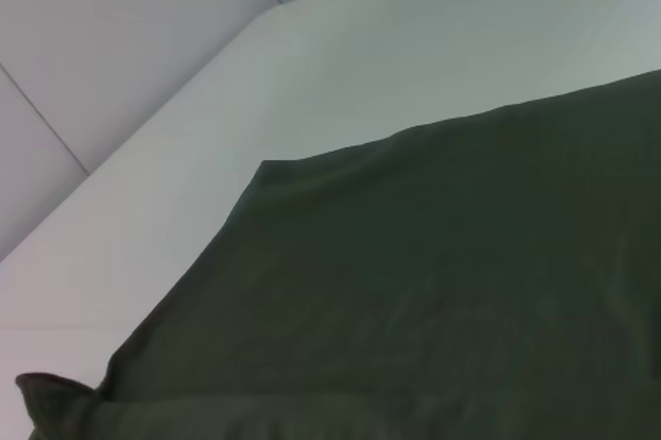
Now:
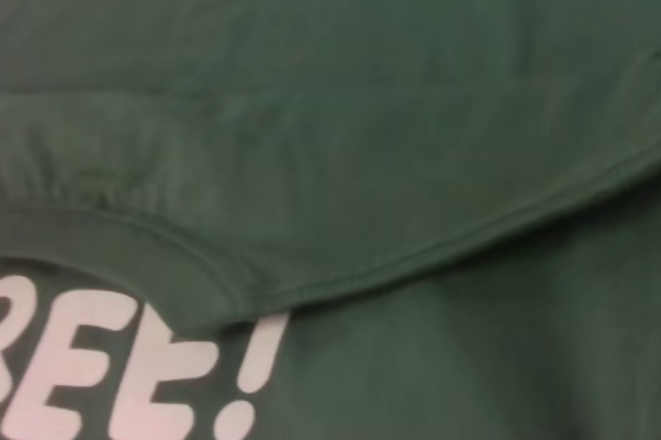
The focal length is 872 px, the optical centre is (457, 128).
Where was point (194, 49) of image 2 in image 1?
[397, 355]
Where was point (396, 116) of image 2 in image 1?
[554, 408]
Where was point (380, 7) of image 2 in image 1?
[542, 318]
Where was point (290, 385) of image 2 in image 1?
out of view
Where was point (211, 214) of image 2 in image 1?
out of view
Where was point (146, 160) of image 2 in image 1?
out of view
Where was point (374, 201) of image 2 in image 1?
out of view
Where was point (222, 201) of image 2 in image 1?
out of view
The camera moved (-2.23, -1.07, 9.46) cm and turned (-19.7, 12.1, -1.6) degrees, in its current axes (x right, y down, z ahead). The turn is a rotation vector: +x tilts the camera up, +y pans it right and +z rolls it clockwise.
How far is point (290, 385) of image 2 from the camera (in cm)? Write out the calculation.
Same point in image 1: out of view, so can't triangulate
Depth by eye ~ 26.4 cm
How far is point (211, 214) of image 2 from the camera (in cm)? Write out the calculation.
Same point in image 1: out of view, so can't triangulate
Depth by eye ~ 31.8 cm
